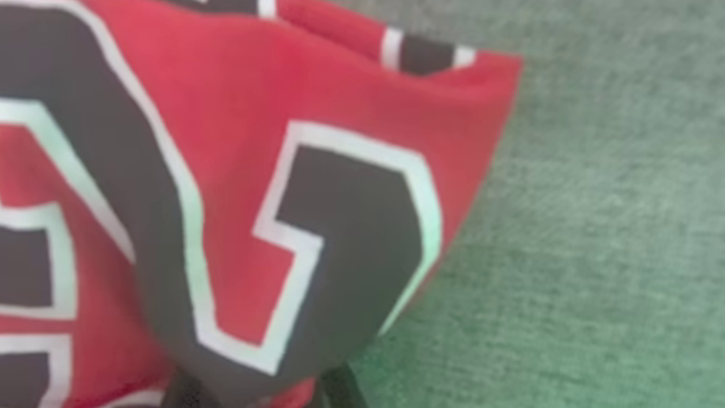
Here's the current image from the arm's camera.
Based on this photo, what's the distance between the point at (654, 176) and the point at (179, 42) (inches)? 2.3 inches.
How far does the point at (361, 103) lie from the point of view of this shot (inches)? 3.0 inches.
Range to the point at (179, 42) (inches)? 3.0 inches.
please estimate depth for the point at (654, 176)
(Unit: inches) 3.4 inches.
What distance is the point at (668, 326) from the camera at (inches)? 3.4 inches.
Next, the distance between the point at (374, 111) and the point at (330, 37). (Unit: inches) 0.5 inches.
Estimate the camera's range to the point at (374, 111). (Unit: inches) 3.0 inches.
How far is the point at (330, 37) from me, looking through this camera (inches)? 3.3 inches.
